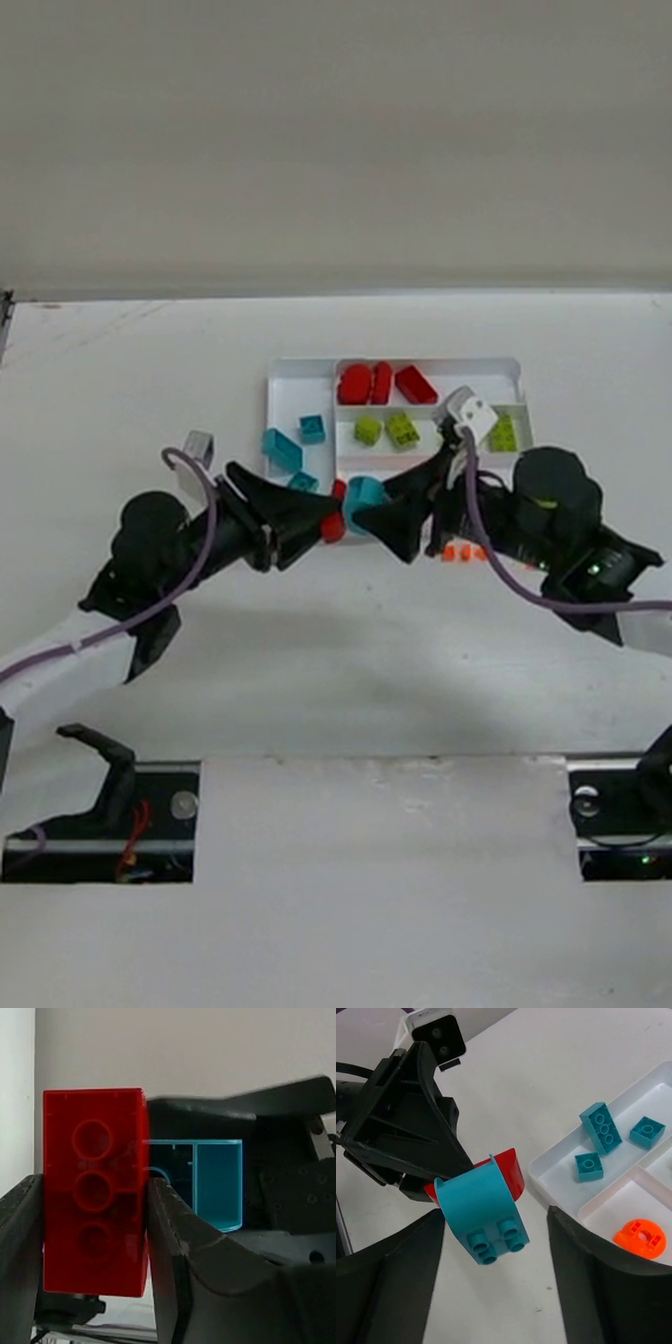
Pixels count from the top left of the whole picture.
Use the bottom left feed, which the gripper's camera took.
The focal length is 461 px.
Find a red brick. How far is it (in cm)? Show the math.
Position in the image: (94, 1188)
Edges: (96, 1089), (96, 1295)
Size in pixels = 1295 - 1089 = 206 px
Physical size ≈ 6.3 cm
Depth = focal length × physical size / size in pixels = 461 × 6.3 / 206 = 14.1 cm
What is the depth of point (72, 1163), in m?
0.143
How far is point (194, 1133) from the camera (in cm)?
22.7
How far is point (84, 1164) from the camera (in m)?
0.143
